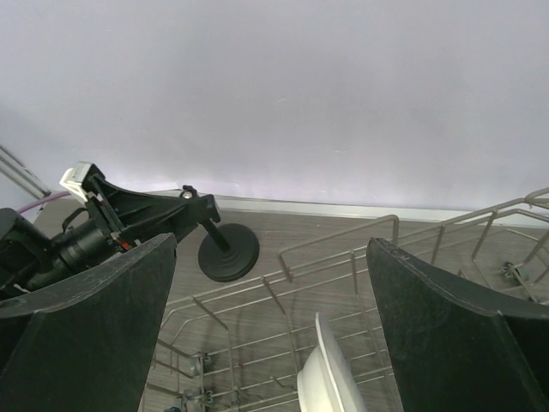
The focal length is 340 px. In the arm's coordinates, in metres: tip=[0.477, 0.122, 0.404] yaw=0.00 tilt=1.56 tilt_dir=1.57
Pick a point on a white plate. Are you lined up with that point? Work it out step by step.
White plate: at (327, 386)
Spot straight below the gripper: (318, 358)
Offset right in the image ≈ 0.007 m
Offset up in the image ≈ -0.026 m
Image right, in the arm's axes = (cos(yaw), sin(yaw)) = (cos(0.00), sin(0.00)) = (1.000, 0.000)
Image up, in the arm's axes = (-sin(yaw), cos(yaw)) = (0.000, 1.000)
Move = offset right × image right + offset up × image up = 0.007 × (1.000, 0.000) + (-0.026) × (0.000, 1.000) = (0.007, -0.026) m
New position = tip + move = (0.477, 0.122) + (0.007, -0.026) = (0.484, 0.096) m
Length of the move = √(0.007² + (-0.026)²) = 0.027 m
Lined up (within 0.02 m)? 0.027 ≥ 0.02, so no
